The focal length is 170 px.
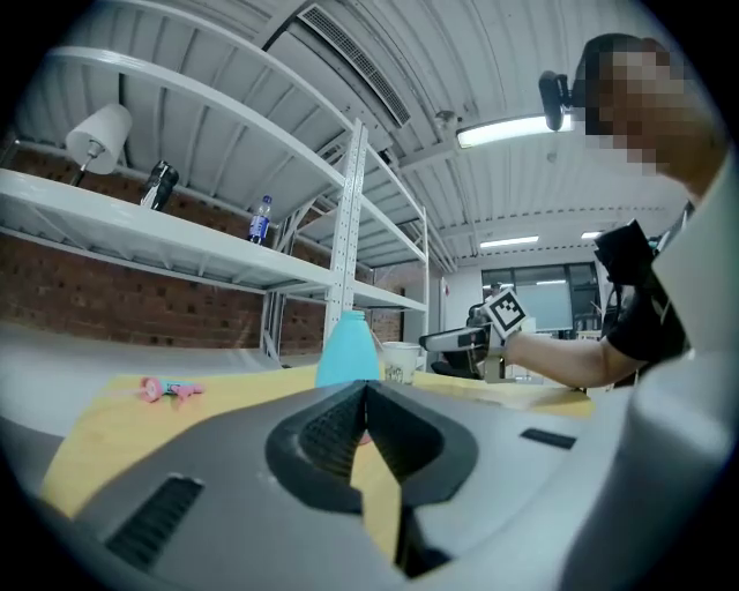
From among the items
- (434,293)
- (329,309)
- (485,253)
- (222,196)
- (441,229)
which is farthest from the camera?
(485,253)

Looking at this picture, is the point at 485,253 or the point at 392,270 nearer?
the point at 392,270

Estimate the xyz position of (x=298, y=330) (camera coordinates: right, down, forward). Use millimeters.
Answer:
(-496, 256, 1171)

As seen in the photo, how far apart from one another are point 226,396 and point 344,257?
53.9cm

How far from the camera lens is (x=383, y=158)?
5.267 feet

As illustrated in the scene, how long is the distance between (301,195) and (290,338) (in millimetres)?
891

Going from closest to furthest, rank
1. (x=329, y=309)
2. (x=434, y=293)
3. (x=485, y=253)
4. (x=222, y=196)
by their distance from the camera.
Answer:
(x=329, y=309) → (x=222, y=196) → (x=434, y=293) → (x=485, y=253)

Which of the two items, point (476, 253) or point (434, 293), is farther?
point (476, 253)

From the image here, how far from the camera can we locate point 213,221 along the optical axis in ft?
2.38

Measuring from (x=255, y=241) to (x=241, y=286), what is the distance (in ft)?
1.55

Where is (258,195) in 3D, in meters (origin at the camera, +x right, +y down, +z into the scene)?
(-0.550, -0.494, 0.716)

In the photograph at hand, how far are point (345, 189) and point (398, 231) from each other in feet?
1.60

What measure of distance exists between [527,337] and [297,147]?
80.6cm

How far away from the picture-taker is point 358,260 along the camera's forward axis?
5.307 ft

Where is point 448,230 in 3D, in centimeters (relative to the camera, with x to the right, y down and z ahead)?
(167.1, -134.8, 334.1)

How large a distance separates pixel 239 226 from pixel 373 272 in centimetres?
127.5

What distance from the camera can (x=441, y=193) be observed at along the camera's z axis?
2.40 metres

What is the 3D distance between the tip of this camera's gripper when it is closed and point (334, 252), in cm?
55.5

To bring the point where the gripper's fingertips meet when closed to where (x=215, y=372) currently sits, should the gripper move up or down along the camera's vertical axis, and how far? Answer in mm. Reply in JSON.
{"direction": "down", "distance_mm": 212}

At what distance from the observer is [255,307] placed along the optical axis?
931 mm

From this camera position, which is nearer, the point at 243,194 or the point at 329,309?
the point at 329,309

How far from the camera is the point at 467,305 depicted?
4.60 metres

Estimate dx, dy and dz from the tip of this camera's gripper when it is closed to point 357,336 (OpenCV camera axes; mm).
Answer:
(-20, -10, 66)

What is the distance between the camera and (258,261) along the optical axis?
0.38m

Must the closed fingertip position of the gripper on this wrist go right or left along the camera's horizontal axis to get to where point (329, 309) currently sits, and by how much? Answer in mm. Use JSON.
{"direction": "left", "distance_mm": 138}

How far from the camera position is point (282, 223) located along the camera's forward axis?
0.99m

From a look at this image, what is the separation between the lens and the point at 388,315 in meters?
2.24
